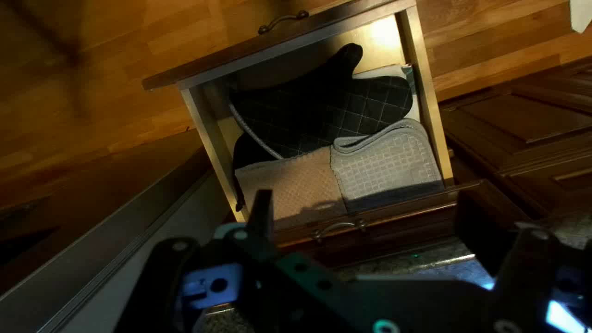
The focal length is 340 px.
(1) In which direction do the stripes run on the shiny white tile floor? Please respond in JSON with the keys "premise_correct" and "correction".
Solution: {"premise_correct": false, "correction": "The floor is not white tile; it is brown and has the appearance of wooden planks."}
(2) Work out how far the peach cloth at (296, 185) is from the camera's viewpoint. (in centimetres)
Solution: about 70 cm
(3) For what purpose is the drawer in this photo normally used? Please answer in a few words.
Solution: Storing household items.
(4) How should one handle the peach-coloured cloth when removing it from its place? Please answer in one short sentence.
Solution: Pinch a free edge of the cloth and lift it gently upward.
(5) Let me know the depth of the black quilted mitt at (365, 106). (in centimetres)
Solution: about 64 cm
